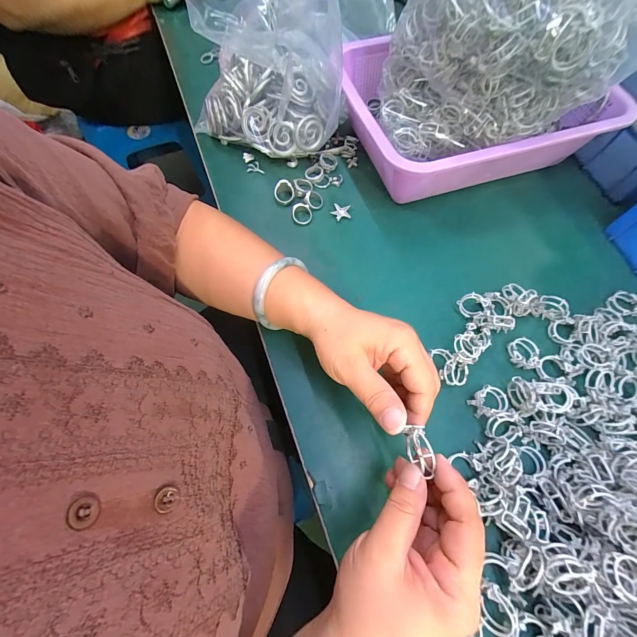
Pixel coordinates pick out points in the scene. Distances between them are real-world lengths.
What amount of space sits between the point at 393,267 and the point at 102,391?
0.29 m

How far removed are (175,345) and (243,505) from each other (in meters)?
0.14

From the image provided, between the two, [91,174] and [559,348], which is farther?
[559,348]

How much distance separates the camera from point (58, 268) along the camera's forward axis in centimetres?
15.9

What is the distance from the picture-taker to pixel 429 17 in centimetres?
27.6

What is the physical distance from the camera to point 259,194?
0.38 m

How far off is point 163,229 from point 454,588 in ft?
1.00

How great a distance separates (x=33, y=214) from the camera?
0.513ft

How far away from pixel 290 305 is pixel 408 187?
195mm

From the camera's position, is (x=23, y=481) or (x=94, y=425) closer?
(x=23, y=481)

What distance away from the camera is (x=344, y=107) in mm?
419

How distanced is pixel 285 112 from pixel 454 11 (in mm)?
185

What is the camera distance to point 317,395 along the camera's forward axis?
28.5cm

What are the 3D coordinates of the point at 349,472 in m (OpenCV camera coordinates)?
(0.027, 0.132, 0.261)

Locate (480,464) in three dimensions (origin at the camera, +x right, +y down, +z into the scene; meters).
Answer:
(0.135, 0.122, 0.255)

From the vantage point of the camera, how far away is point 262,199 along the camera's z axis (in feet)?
1.23

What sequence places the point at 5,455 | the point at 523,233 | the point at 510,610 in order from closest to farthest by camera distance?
the point at 5,455
the point at 510,610
the point at 523,233

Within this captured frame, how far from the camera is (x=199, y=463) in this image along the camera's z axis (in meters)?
0.18

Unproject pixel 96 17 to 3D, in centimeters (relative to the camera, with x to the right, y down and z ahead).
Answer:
(-37.0, -50.1, 51.0)

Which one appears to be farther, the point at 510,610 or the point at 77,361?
the point at 510,610

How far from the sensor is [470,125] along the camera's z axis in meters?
0.30

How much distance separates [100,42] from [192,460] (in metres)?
0.85

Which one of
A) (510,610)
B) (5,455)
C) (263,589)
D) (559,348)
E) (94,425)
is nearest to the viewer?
(5,455)
